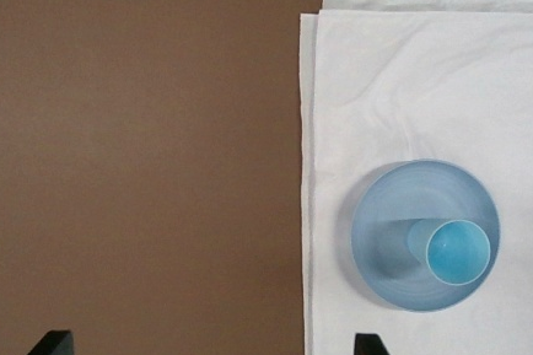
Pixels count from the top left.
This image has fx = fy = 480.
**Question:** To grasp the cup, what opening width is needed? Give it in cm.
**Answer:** 9.0cm

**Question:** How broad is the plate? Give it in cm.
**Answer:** 20.1cm

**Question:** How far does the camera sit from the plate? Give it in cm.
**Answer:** 62.5cm

